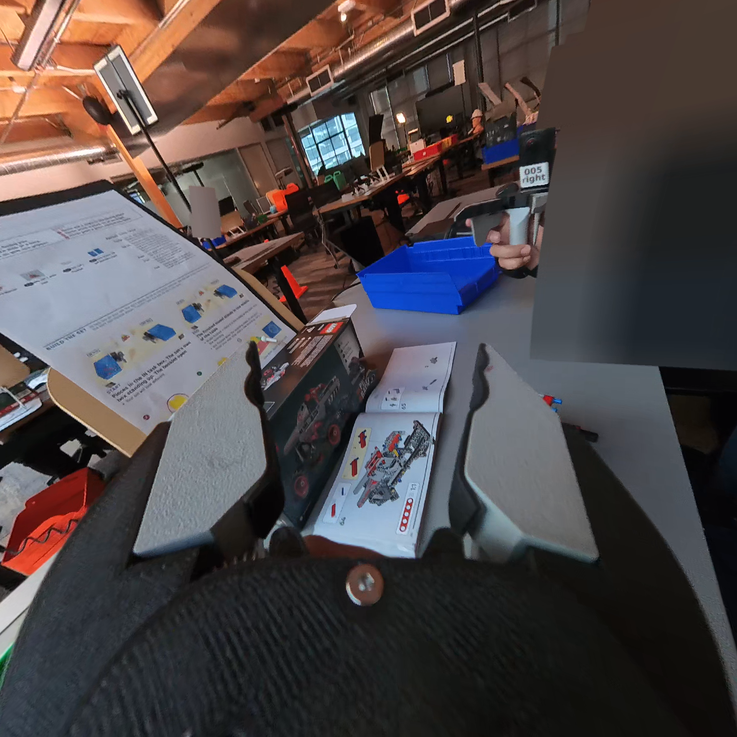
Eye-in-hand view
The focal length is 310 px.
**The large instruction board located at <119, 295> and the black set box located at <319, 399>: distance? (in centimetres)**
Approximately 31.2 cm.

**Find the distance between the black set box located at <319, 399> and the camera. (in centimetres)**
Approximately 40.7 cm.

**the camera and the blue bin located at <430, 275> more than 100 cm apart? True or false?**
False.

